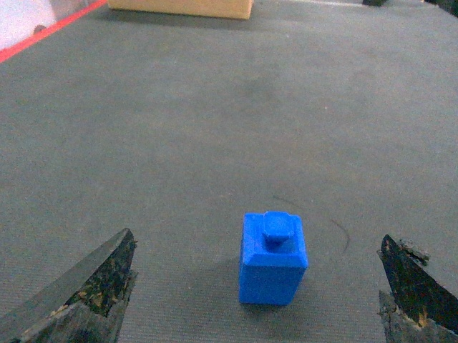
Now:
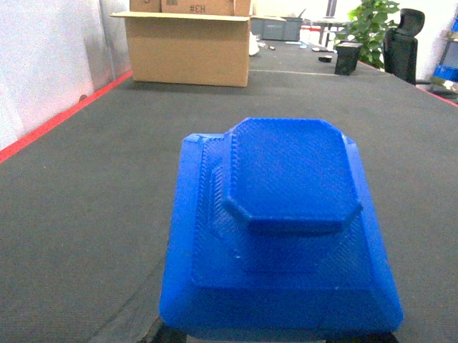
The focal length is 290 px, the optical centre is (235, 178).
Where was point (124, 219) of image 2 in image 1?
[39, 217]
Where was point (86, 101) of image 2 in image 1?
[42, 35]
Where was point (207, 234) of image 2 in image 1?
moved
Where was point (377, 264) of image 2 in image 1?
on the gripper
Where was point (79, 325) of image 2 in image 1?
out of view
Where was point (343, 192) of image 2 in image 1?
on the gripper
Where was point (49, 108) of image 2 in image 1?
out of view
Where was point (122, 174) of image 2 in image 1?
[58, 142]
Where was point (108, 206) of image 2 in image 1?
[23, 195]
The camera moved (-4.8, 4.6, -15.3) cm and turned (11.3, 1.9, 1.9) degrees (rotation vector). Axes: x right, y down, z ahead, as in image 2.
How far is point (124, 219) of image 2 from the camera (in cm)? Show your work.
Match in image 1: (39, 217)
Lens distortion: small
Without the rotation = (39, 217) rotated by (-11.3, -1.9, -1.9) degrees = (17, 287)
Shift in x = 17 - 124 = -107 px
Pixels from centre = 17 - 235 = -218 px
Depth = (focal length · move right - pixels from centre · move ahead) / shift = (290 · (-4.8) - (-218) · (-15.3)) / (-107) = (-1392 - 3335.4) / (-107) = -4727.4 / (-107) = 44.2 cm
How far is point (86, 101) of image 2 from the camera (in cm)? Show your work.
Match in image 1: (42, 35)
Lens distortion: small
Without the rotation = (42, 35) rotated by (-11.3, -1.9, -1.9) degrees = (39, 104)
Shift in x = 39 - 86 = -47 px
Pixels from centre = 39 - 235 = -196 px
Depth = (focal length · move right - pixels from centre · move ahead) / shift = (290 · (-4.8) - (-196) · (-15.3)) / (-47) = (-1392 - 2998.8) / (-47) = -4390.8 / (-47) = 93.4 cm
